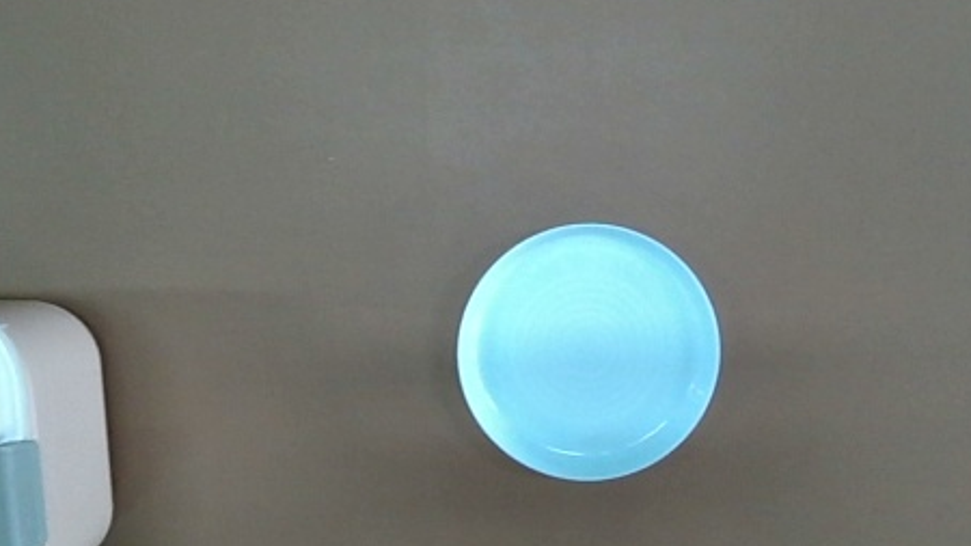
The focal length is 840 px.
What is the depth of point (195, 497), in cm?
62.6
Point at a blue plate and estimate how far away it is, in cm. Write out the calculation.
Location: (587, 344)
Endpoints: (458, 352), (719, 352)
Apparent size = 719 - 458 = 261 px
Actual size ≈ 18.6 cm
Distance = focal length * actual size / apparent size = 840 * 18.6 / 261 = 59.9 cm
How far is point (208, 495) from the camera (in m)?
0.626
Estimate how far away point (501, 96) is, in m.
0.586
